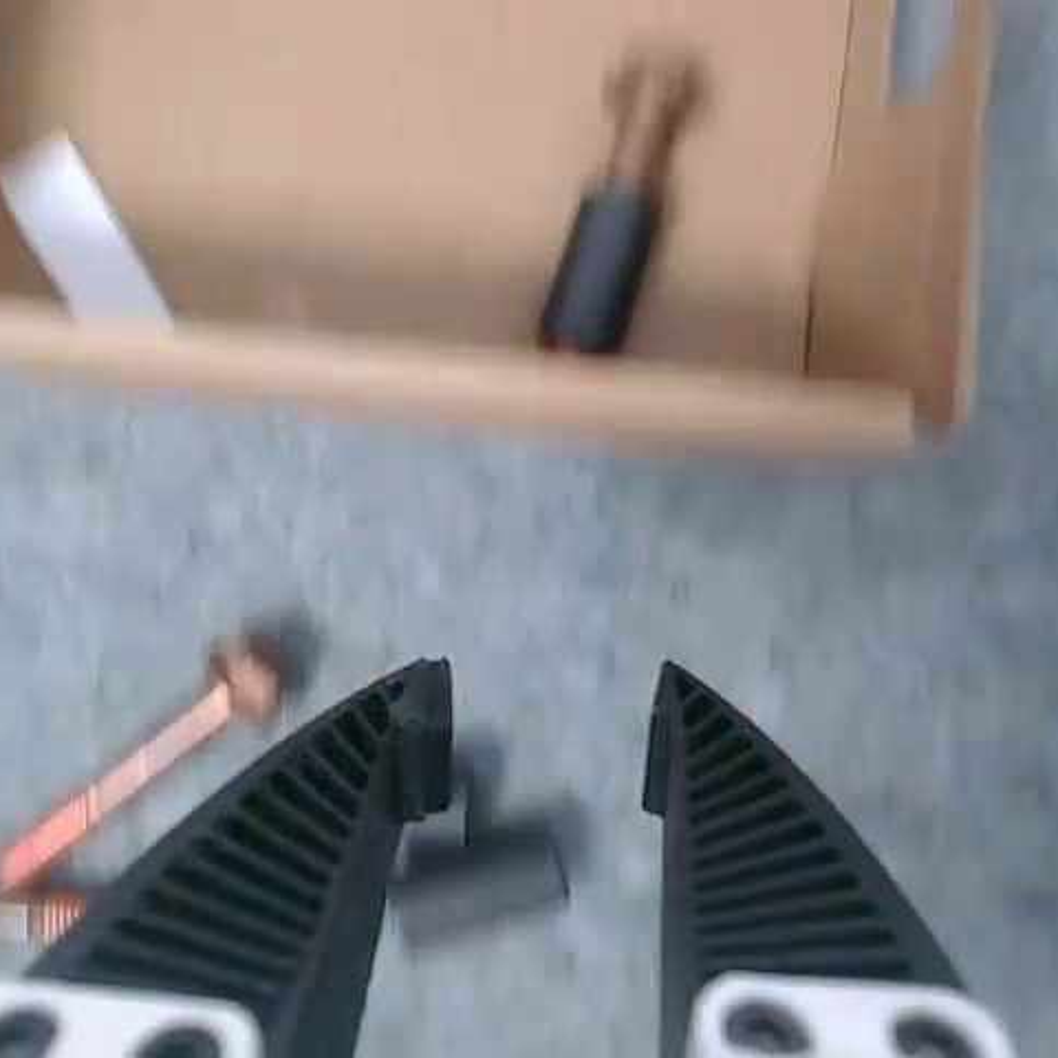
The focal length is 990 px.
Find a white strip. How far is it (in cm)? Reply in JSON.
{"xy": [78, 219], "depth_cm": 21.5}
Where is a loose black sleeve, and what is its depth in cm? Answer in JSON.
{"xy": [474, 880], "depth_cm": 19.6}
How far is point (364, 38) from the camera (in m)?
0.216
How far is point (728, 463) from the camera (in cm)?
21.2
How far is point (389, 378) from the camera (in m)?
0.145
